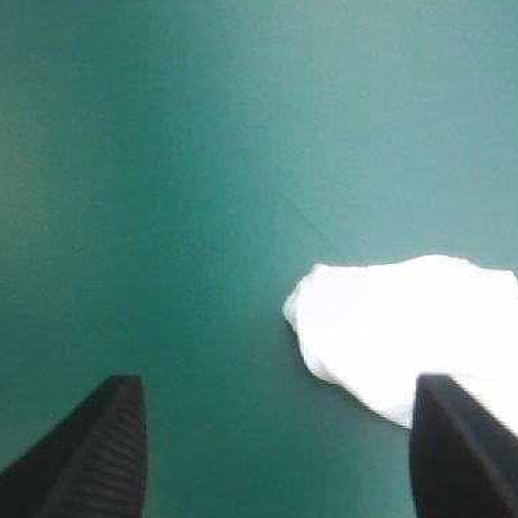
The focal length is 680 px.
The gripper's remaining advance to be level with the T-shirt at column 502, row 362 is 17.2 centimeters.
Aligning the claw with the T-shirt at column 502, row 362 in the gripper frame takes 10.3 centimeters to the right and 9.0 centimeters down.
